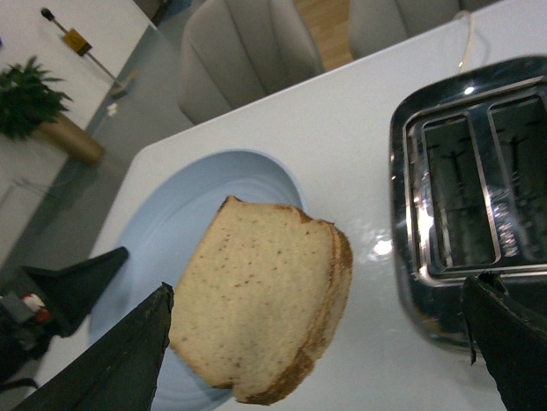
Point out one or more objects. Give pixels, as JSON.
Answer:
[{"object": "small yellow board", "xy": [77, 40]}]

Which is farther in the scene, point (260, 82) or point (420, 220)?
point (260, 82)

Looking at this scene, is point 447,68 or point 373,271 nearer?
point 373,271

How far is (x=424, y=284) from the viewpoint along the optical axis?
24.2 centimetres

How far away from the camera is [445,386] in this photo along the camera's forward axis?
1.199ft

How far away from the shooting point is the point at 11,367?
233mm

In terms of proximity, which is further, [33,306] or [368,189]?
[368,189]

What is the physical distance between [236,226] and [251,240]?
0.025m

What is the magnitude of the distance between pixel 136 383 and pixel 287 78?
992mm

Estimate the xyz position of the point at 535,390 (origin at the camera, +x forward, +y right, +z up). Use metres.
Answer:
(0.075, 0.057, -0.040)

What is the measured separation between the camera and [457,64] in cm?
59.6

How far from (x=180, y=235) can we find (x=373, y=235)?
0.297m

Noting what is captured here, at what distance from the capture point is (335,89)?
728mm

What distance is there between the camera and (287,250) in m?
0.187

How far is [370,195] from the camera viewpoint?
54.5 centimetres

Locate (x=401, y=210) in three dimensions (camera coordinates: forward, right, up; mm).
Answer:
(284, 103, -4)

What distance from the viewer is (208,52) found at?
3.326ft

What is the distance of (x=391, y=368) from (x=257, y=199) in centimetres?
27.4
